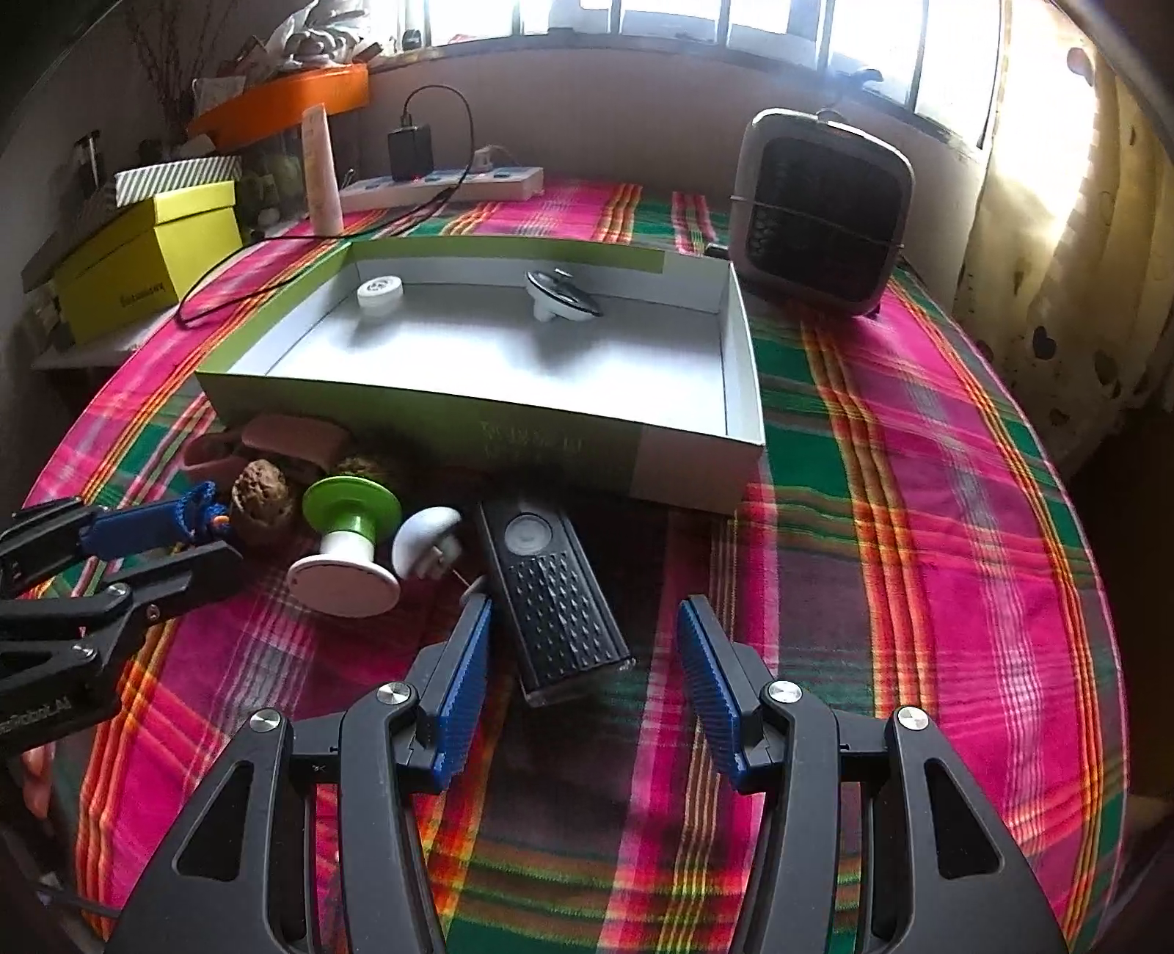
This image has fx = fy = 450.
In reality, the black remote at x=554, y=594 is 2.5 cm wide.
The estimated depth of the black remote at x=554, y=594 from the camera is 10.9 cm.
